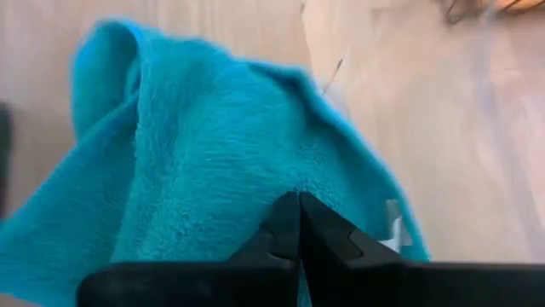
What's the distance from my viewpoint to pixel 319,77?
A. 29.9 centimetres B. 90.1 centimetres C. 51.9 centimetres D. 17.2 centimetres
D

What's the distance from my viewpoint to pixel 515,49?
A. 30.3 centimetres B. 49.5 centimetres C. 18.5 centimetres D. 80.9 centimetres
C

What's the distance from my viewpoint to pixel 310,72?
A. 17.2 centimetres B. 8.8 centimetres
A

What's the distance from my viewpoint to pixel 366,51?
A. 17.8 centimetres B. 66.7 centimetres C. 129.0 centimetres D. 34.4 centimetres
A

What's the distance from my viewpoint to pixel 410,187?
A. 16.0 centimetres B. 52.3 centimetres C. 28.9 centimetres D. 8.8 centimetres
A

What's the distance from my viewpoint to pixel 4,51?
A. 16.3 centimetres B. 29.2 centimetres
A

